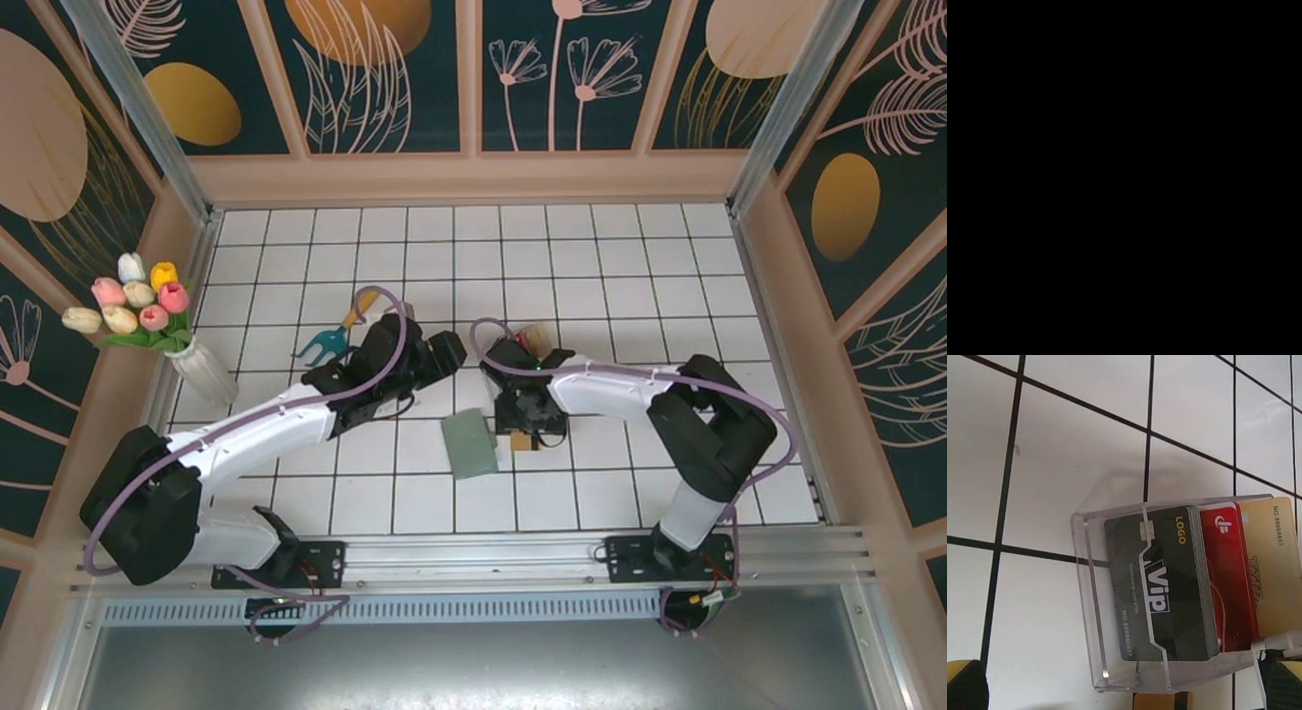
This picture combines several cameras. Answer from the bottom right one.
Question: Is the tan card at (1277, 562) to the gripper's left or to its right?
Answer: Right.

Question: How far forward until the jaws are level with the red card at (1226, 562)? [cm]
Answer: 14 cm.

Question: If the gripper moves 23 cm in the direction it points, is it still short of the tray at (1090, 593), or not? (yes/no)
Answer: No.

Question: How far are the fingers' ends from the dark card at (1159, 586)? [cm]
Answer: 14 cm.

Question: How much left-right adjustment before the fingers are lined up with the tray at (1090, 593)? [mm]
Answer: Left 21 mm.

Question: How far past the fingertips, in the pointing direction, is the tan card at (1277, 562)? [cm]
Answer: 15 cm.

